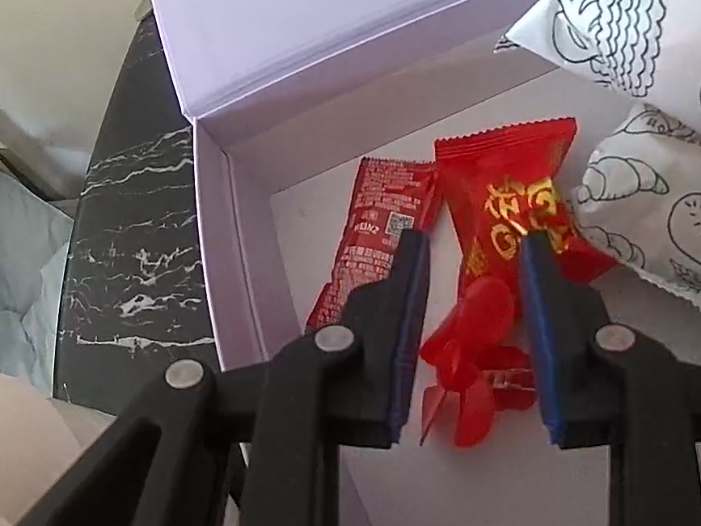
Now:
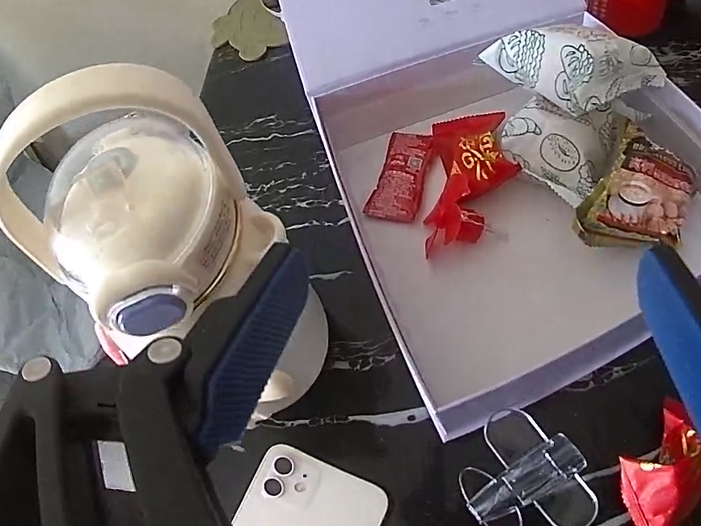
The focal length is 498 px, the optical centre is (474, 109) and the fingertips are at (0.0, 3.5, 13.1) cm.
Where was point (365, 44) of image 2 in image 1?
[288, 4]
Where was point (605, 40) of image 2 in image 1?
out of view
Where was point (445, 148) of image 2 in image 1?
[460, 196]
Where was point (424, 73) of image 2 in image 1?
[405, 49]
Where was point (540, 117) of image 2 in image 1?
[665, 156]
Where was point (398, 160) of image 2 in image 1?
[368, 223]
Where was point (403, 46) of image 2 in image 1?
out of view
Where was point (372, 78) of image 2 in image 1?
[299, 67]
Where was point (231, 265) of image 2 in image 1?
out of view
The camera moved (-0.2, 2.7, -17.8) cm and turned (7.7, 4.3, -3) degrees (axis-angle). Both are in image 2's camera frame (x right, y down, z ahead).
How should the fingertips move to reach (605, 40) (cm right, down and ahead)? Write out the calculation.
In image 1: out of view, so can't triangulate
Depth: about 29.9 cm
Right of the camera: about 8.1 cm
Down from the camera: about -4.3 cm
From the fingertips = (right, down, depth) - fingertips = (8.1, -4.3, 29.9) - (0.0, 3.5, 13.1) = (8.1, -7.8, 16.8) cm
Would the fingertips close on that exact spot? no
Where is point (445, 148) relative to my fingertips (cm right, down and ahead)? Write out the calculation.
In image 1: (460, 196)
Lens distortion: small
With the camera's turn undone = (460, 196) rotated by (-7.7, -4.3, 3) degrees = (415, 266)
Shift in y = 266 - 148 = 118 px
Pixels from centre = 266 - 109 = 157 px
Depth = (focal length * move down - pixels from centre * move ahead) / shift = (498 * 2.7 - 157 * (-17.8)) / 118 = (1344.6 - (-2794.6)) / 118 = 4139.2 / 118 = 35.1 cm
Right of the camera = (x - centre x) * depth / focal length = (445 - 474) * 35.1 / 498 = -2.0 cm
Down from the camera = (y - centre y) * depth / focal length = (148 - 109) * 35.1 / 498 = 2.7 cm
From the fingertips = (right, down, depth) - fingertips = (-2.0, 2.7, 35.1) - (0.0, 3.5, 13.1) = (-2.0, -0.8, 22.0) cm
Would the fingertips close on that exact spot? no
